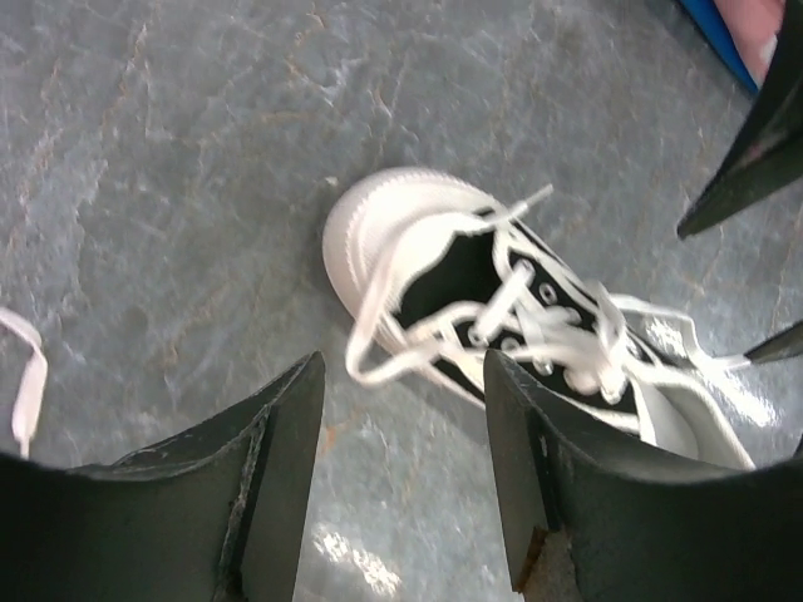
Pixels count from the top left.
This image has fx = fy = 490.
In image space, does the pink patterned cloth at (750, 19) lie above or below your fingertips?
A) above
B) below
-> A
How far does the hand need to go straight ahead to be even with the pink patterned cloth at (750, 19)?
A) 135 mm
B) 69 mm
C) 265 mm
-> C
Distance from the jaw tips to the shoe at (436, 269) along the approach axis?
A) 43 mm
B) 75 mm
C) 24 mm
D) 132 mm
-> B
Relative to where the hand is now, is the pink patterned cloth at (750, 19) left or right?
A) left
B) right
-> B
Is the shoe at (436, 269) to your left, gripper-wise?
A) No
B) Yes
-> A
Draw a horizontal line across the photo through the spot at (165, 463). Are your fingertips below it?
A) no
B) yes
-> A
